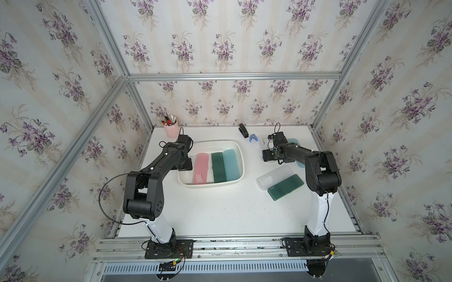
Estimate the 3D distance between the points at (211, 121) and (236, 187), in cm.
53.0
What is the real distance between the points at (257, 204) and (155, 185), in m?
0.57
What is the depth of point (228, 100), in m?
1.12
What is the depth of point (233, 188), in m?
0.93
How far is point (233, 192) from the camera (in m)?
0.92
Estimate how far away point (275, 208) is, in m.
0.87
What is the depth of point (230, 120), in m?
1.23
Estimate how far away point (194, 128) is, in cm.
122.9
